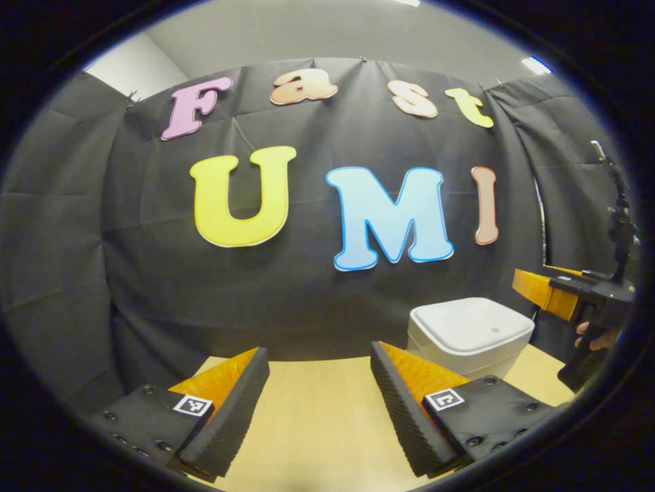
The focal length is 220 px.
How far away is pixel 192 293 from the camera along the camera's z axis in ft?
1.910

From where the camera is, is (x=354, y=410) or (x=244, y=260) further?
(x=244, y=260)

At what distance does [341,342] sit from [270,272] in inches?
13.43

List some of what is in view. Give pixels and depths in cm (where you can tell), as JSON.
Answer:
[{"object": "light wooden table", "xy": [322, 410], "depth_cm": 40.4}, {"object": "bin", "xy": [469, 335]}, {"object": "black cloth wall", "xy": [288, 287], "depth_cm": 62.0}]

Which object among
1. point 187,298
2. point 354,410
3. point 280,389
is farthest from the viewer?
point 187,298

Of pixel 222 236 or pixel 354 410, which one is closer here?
pixel 354 410

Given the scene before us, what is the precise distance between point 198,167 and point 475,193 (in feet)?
2.940

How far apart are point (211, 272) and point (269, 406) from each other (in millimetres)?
474

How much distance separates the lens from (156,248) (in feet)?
1.849

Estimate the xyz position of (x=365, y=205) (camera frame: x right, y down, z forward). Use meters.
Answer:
(0.111, -0.134, 0.618)

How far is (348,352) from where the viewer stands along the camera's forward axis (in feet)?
2.121

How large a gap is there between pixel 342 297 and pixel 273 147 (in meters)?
0.580

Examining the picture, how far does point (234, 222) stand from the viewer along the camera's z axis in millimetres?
596

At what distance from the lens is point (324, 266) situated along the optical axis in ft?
2.084

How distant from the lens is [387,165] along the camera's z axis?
60.9 centimetres

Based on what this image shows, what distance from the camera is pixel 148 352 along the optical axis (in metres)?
0.566

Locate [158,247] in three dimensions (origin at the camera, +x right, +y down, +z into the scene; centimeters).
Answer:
(-55.6, 0.2, 56.5)

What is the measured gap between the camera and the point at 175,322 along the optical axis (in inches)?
23.27
